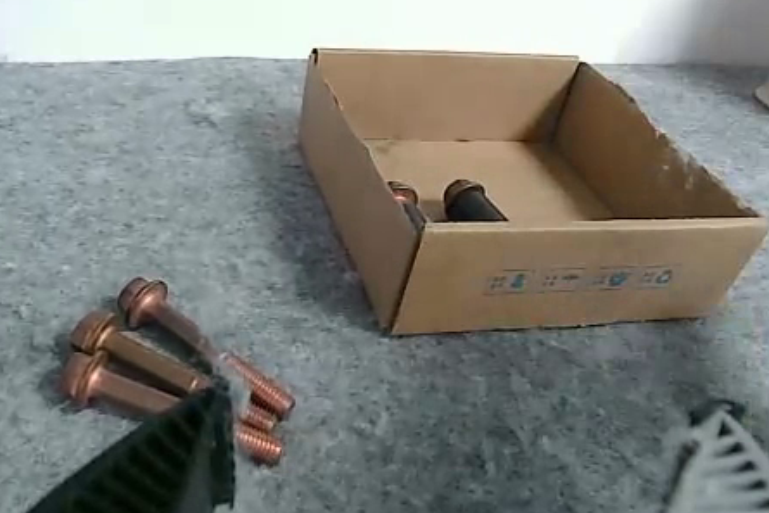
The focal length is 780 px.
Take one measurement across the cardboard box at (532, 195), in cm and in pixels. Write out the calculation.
Physical size ≈ 18.0 cm
Opposite edges: (320, 189), (742, 202)
Size in pixels = √((742 - 320)² + (202 - 189)²) = 422 px
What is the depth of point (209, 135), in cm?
41.1
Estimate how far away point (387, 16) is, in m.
0.51
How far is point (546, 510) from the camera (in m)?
0.25
